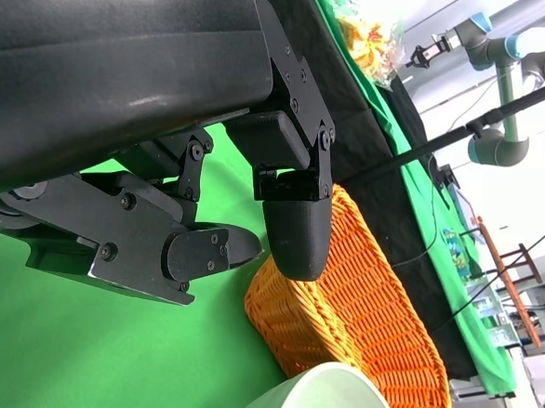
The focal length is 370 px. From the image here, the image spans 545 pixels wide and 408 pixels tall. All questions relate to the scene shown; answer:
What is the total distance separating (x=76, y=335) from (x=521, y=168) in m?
2.09

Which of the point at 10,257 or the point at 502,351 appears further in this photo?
the point at 502,351

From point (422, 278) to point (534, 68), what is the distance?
1084 millimetres

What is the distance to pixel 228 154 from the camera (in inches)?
15.91

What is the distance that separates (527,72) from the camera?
1.38m

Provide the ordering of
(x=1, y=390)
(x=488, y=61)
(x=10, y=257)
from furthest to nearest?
(x=488, y=61) → (x=10, y=257) → (x=1, y=390)

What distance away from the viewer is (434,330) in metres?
0.91

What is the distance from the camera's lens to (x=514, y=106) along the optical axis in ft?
2.28

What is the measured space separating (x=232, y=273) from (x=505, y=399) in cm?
106.9

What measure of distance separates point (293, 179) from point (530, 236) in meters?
2.23

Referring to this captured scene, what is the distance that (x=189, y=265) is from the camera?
0.10m

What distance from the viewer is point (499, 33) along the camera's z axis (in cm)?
125.6

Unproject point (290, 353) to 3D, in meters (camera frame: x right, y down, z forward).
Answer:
(0.016, 0.128, 0.312)

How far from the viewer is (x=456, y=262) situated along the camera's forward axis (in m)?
0.94

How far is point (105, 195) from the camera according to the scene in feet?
0.27

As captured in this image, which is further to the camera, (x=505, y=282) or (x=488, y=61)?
(x=488, y=61)

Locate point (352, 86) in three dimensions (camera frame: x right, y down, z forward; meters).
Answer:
(0.173, -0.255, 0.785)
